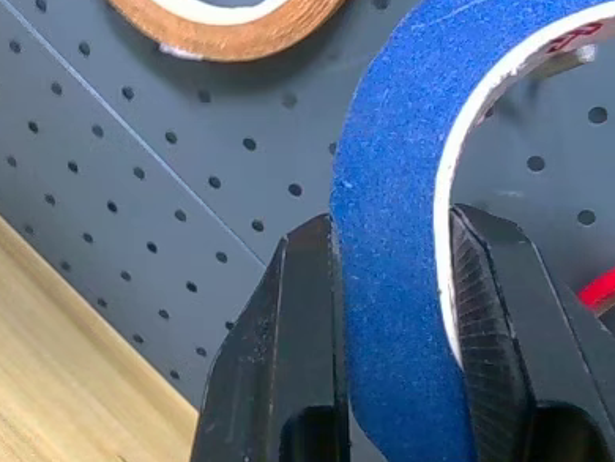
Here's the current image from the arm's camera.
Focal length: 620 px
(1) Next: the spot at 361,218 or the spot at 95,412, which is closer to the camera?
Solution: the spot at 361,218
(2) is the spot at 256,35 behind the spot at 538,406 depth-wise
Solution: Yes.
(3) Estimate, in the real 3D scene, the distance from the spot at 256,35 to the spot at 538,406.
Solution: That's roughly 15.4 centimeters.
